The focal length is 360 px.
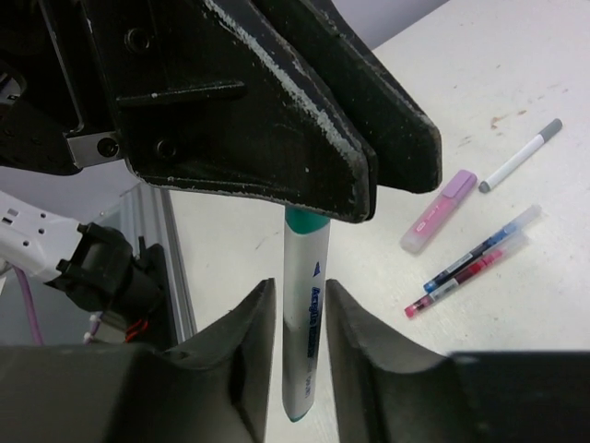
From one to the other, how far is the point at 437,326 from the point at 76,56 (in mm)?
344

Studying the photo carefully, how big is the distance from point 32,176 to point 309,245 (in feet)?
2.381

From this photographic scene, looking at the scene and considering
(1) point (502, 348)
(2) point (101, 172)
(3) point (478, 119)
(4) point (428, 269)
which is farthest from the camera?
(2) point (101, 172)

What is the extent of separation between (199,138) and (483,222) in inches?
14.34

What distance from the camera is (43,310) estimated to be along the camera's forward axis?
608mm

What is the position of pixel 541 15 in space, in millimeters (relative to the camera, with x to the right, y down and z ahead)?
(352, -312, 528)

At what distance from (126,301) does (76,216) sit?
0.359m

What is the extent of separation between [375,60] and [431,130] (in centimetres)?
2.0

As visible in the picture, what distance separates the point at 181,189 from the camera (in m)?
0.099

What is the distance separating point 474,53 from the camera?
0.539 m

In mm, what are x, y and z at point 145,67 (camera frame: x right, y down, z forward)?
(-43, -44, 98)

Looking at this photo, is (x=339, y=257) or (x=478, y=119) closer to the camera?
(x=339, y=257)

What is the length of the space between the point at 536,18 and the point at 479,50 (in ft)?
0.289

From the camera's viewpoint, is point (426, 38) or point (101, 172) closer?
point (426, 38)

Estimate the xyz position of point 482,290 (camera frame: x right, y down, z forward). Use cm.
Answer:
(17.4, 6.1, 34.9)

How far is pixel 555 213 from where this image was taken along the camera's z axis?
36.1 cm

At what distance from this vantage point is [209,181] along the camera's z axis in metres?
0.091

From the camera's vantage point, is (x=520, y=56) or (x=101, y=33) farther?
(x=520, y=56)

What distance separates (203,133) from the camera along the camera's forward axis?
9.5 centimetres

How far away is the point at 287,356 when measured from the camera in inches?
4.90

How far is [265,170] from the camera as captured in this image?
0.261ft

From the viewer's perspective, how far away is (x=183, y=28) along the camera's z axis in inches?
3.30

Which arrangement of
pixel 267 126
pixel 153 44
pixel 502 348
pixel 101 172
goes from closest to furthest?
pixel 267 126 < pixel 153 44 < pixel 502 348 < pixel 101 172
